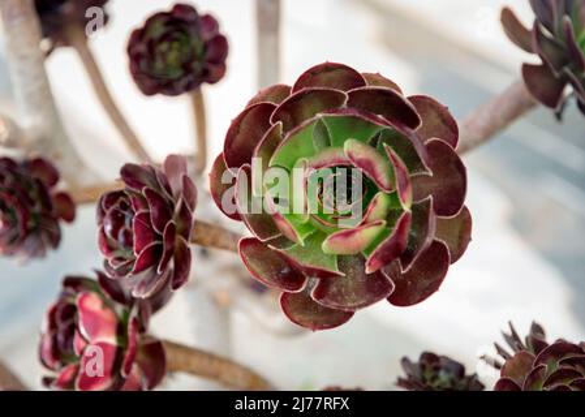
Verify: width of the succulent rosette at <345, 193> > 30 centimetres?
Answer: no
What's the depth to the pink-tinged leaf at <352, 287>? Answer in cm. Write numbers in words.
Answer: sixty-four centimetres
Please tell me whether the brown stem at <103, 90> or the succulent rosette at <345, 193> is farther from the camera.
Answer: the brown stem
